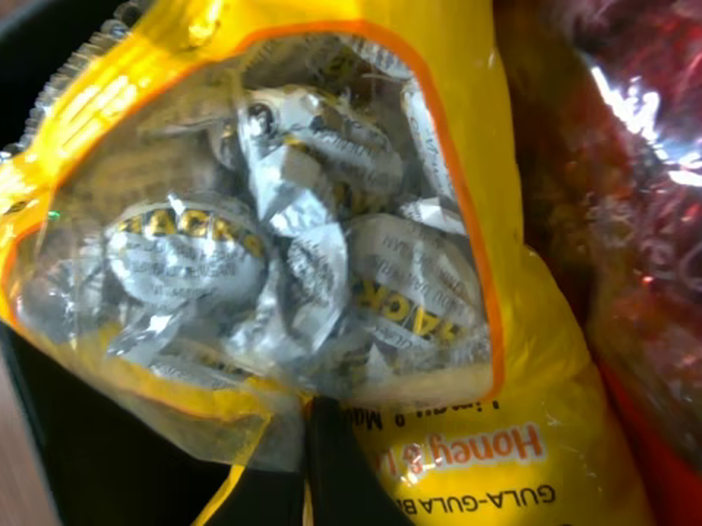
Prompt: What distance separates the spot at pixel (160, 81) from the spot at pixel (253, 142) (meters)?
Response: 0.015 m

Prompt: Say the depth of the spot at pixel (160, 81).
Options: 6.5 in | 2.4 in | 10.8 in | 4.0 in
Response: 2.4 in

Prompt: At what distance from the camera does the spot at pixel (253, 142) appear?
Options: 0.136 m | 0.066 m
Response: 0.066 m

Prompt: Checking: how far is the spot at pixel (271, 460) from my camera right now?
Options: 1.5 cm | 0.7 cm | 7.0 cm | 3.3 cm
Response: 7.0 cm

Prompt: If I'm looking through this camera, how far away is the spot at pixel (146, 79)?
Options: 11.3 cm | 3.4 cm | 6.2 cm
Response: 6.2 cm

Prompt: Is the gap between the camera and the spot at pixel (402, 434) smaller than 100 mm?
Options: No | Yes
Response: Yes

